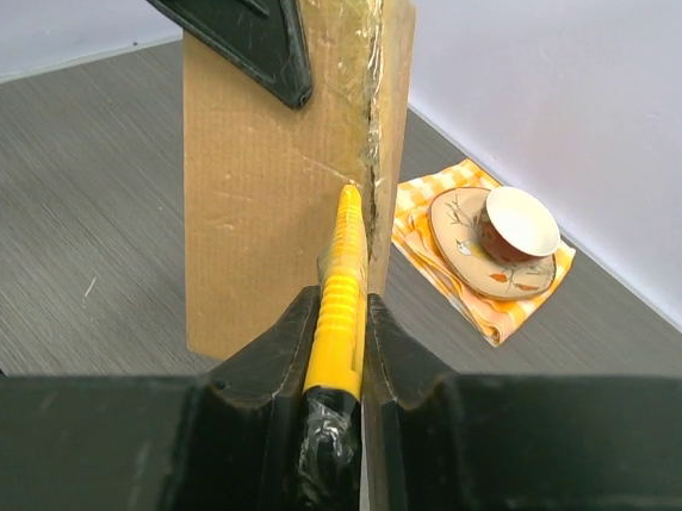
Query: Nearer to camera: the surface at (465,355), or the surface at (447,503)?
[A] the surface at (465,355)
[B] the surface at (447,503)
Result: [B]
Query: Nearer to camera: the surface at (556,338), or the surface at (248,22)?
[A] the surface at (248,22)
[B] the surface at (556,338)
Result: [A]
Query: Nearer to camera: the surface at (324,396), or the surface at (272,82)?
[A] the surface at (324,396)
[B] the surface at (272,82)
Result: [A]
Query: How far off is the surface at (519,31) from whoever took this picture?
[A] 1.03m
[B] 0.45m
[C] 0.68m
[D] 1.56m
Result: [C]
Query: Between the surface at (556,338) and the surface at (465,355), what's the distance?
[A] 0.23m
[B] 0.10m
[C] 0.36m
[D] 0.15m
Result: [D]
